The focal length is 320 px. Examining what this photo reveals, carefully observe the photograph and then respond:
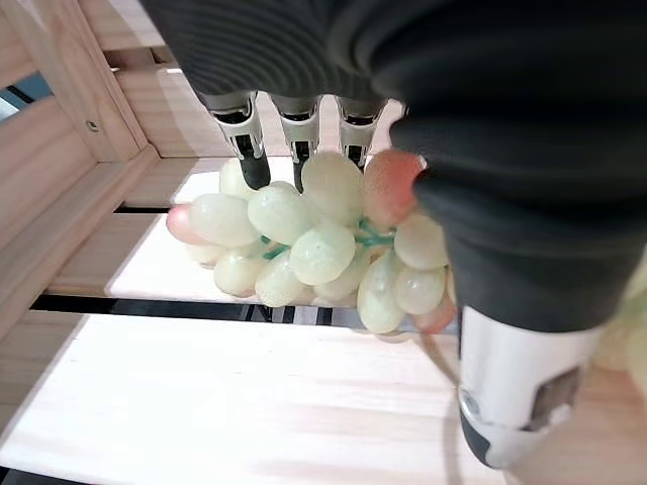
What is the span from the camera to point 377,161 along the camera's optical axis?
0.386 ft

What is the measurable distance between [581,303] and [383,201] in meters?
0.070

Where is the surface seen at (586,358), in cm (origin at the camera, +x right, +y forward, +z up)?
(6.3, 7.7, -2.3)

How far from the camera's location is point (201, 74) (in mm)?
77

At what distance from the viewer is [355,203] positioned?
12.7 centimetres

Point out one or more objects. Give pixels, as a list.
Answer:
- green grapes [302,249]

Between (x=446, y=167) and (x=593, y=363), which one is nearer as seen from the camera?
(x=446, y=167)

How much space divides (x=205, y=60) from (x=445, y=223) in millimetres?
64

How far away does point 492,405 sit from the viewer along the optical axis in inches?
3.09

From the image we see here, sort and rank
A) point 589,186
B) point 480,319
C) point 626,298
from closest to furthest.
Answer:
1. point 589,186
2. point 480,319
3. point 626,298

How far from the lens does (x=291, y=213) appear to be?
0.126 m

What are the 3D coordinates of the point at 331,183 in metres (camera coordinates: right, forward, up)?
(0.000, 0.125, 0.032)

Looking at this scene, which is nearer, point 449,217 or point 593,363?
point 449,217

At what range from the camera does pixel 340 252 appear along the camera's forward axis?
0.124 m

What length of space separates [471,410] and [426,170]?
6.4 cm

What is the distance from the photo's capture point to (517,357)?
0.228 feet

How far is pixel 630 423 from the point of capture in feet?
0.338

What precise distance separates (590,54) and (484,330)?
0.053 meters
